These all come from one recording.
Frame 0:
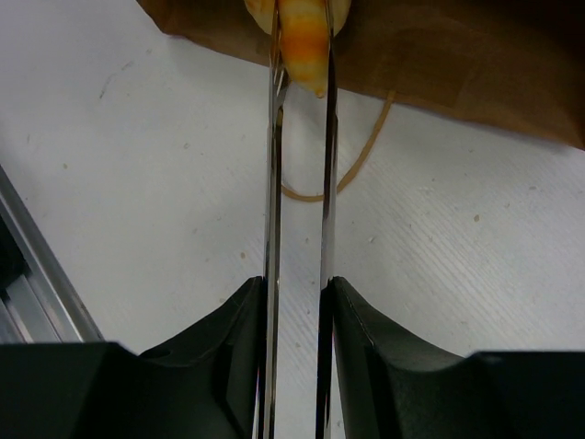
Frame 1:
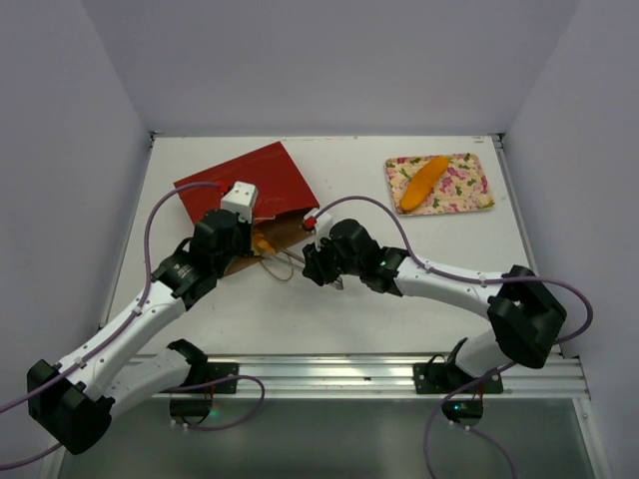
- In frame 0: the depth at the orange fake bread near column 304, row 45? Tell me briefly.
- Somewhere near 201mm.
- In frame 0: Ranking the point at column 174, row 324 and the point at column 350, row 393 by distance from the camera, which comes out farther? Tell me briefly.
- My answer is the point at column 174, row 324.
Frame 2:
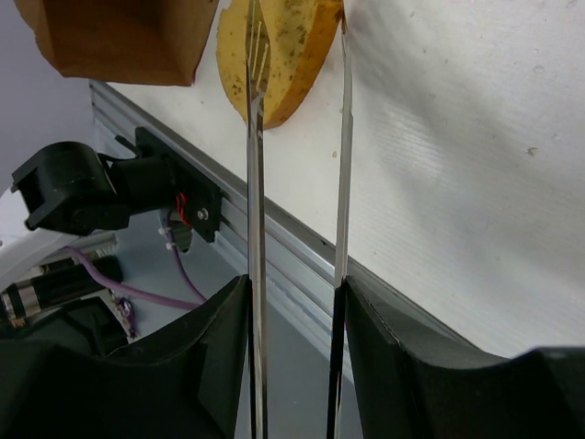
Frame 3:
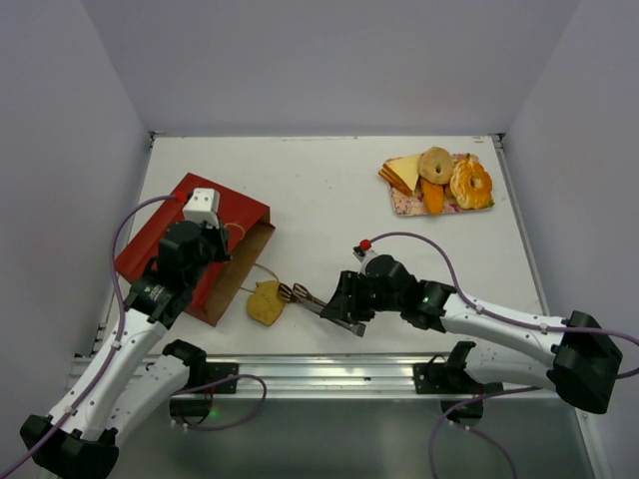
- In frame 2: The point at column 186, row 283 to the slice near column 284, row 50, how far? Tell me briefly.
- Just about 329mm.
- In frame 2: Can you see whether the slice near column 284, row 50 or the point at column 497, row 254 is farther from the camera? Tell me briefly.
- The slice near column 284, row 50 is farther.
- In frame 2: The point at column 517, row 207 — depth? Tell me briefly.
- Maybe 175mm.
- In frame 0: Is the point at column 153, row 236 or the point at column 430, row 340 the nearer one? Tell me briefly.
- The point at column 430, row 340 is nearer the lens.
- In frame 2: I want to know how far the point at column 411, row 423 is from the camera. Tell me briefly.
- The point at column 411, row 423 sits about 62mm away.
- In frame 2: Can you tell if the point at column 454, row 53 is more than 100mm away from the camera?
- Yes
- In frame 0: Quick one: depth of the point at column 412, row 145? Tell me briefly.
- Depth: 245mm.
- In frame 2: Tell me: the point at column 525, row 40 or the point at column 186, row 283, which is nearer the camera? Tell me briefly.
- Closer: the point at column 525, row 40
